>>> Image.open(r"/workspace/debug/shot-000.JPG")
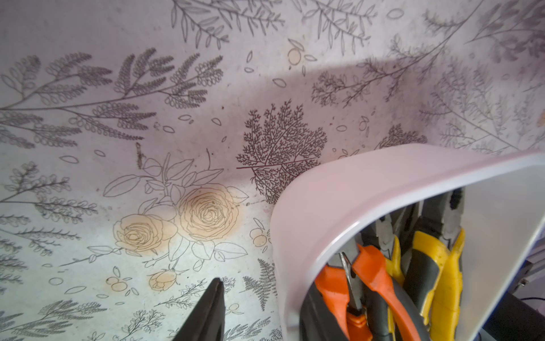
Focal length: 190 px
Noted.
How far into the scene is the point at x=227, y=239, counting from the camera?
13.4 cm
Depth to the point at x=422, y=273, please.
12.8 cm
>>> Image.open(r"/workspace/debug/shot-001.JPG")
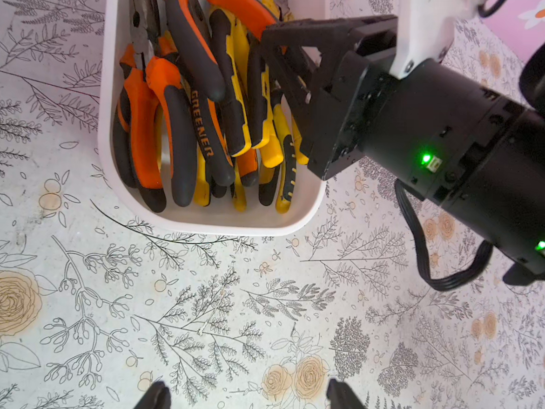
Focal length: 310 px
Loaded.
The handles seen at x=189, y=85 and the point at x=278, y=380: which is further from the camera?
The point at x=278, y=380
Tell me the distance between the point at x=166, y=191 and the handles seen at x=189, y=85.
7.0 cm
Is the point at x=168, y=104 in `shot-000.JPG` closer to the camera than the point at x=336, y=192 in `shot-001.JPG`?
Yes
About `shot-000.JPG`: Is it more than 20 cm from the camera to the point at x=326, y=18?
No
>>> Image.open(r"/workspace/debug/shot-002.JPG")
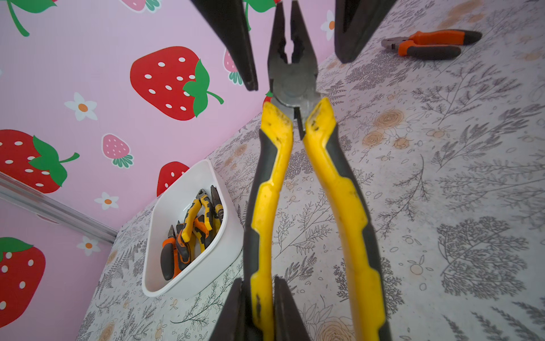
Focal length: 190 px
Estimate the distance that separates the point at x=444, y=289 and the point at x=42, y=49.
74.5 cm
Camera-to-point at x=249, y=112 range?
57.6 cm
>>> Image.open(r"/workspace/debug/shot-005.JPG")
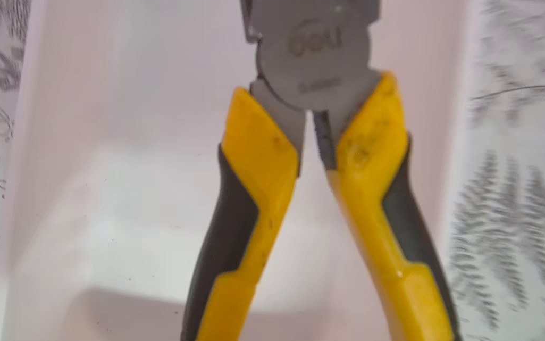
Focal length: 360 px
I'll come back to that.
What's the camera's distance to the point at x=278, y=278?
19.1 cm
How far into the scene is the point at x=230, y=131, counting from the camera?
7.1 cm
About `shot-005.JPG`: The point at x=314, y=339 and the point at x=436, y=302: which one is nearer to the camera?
The point at x=436, y=302
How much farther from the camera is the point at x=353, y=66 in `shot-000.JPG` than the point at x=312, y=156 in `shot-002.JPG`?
4.4 cm
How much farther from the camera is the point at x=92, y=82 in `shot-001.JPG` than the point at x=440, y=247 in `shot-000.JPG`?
10.2 cm
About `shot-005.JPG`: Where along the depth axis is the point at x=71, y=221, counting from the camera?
17.0 cm
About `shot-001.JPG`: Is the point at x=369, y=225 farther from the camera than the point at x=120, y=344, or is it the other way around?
The point at x=369, y=225
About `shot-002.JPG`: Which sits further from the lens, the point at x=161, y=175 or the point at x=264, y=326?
The point at x=161, y=175
